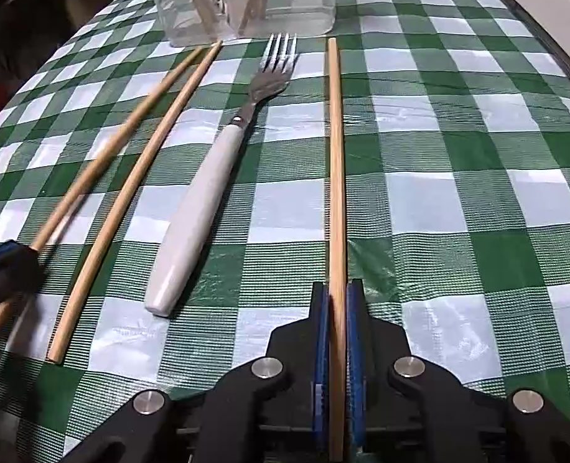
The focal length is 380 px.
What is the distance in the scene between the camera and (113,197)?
0.604 feet

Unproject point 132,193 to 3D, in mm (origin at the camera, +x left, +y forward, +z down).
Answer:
(76, 179, -17)

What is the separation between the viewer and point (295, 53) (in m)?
0.240

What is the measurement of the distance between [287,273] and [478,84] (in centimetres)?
15.9

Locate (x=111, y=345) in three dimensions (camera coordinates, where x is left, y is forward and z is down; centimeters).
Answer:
(6.8, 13.3, 4.5)

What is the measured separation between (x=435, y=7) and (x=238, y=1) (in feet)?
0.547

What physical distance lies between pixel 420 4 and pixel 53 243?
0.328 meters

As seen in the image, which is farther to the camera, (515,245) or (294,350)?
(515,245)

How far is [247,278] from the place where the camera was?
0.145 meters

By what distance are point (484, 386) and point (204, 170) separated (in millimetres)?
142

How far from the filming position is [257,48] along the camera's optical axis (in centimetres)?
25.3

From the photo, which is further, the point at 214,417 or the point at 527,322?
the point at 527,322

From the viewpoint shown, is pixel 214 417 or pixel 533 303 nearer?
pixel 214 417

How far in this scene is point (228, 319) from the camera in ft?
0.445

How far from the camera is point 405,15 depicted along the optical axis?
26.1cm

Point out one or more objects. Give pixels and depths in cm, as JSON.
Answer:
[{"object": "white-handled fork", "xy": [211, 180], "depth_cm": 16.4}, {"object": "loose chopstick", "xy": [127, 195], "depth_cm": 17.6}]

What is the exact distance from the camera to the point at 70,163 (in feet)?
0.693

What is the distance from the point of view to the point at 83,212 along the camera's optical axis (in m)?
0.182
